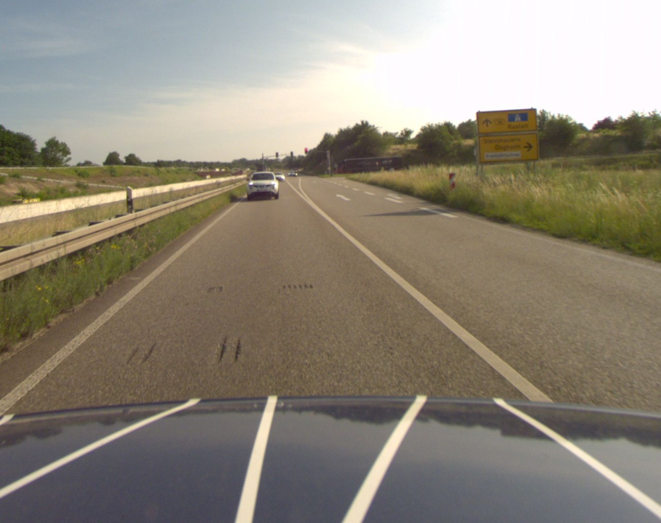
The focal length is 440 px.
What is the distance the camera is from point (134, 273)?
6.84 metres

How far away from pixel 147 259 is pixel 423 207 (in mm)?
12258

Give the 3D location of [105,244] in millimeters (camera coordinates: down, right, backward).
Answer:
(-251, -3913, -7255)

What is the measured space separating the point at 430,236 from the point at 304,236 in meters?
2.95

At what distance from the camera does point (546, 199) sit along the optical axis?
14.5m

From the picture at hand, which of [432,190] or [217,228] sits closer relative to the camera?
[217,228]

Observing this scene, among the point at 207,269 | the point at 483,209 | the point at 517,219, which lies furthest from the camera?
the point at 483,209

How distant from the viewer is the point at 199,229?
12513mm

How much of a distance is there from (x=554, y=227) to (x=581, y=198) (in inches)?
93.5

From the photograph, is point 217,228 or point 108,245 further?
point 217,228

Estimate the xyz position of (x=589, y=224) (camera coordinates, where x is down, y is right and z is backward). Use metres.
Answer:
(-0.90, 5.61, -10.58)

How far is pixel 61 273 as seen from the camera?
6.03 m

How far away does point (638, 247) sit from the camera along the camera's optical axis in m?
8.66

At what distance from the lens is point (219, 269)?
25.2 feet

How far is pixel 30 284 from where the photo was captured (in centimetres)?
499

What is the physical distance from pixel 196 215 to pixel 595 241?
997cm

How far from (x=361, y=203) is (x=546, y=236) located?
9862 mm

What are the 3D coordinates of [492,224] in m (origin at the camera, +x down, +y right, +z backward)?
(-1.12, 4.48, -13.22)

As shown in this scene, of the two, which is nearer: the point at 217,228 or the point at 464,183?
the point at 217,228

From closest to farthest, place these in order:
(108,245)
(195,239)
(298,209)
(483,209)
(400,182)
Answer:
(108,245) < (195,239) < (483,209) < (298,209) < (400,182)

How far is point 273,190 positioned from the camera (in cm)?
2341

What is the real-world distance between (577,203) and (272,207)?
1172 cm

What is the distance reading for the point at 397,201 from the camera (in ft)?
66.0
